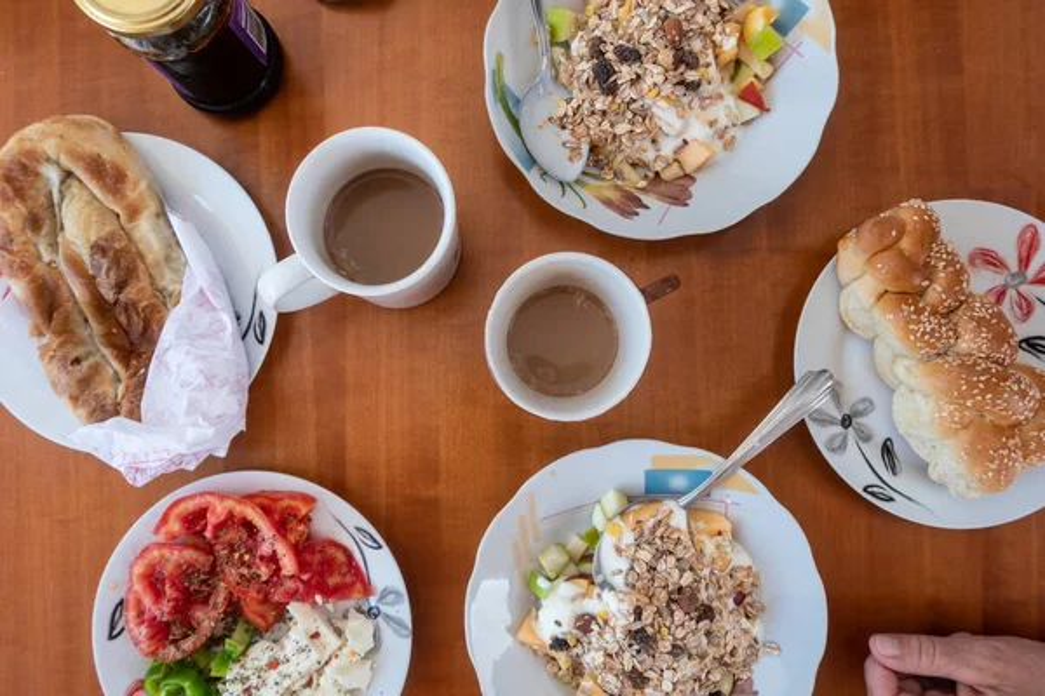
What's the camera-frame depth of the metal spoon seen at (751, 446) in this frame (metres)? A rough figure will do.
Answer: I'd estimate 0.52 m.
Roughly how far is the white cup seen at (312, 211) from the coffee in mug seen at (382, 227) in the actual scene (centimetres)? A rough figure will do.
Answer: About 4 cm apart.
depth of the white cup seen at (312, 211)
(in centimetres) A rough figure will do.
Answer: Roughly 50 cm.
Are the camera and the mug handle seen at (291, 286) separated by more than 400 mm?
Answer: Yes.
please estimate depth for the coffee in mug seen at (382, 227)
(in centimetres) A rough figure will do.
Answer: About 53 cm.
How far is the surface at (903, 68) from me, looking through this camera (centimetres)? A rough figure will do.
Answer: I'd say 57 cm.
